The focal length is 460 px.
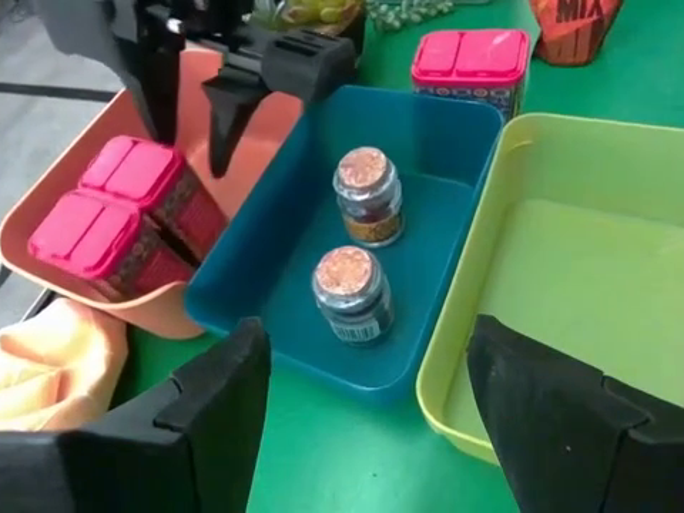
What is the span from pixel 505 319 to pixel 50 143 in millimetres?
2282

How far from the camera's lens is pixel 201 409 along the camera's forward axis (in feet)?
0.206

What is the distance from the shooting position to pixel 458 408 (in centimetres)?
26.1

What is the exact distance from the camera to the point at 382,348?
0.945ft

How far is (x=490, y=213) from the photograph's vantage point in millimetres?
273

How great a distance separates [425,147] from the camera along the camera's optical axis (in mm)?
326

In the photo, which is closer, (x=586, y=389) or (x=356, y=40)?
(x=586, y=389)

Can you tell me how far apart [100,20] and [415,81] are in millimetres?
184

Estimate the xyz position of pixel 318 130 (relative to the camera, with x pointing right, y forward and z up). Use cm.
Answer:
(-1.7, 32.7, 8.9)

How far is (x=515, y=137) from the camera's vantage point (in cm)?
27.9

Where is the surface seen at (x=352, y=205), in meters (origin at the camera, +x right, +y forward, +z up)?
(0.006, 0.289, 0.031)

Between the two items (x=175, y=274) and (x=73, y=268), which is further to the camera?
(x=175, y=274)

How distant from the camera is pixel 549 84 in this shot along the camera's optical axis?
379mm

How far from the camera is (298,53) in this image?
0.240 metres

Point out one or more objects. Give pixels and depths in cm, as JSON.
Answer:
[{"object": "orange plastic tray", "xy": [80, 291], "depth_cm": 27.3}]

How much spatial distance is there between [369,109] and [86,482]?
1.000ft

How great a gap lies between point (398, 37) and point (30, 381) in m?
0.417

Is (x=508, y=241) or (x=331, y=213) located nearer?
(x=508, y=241)
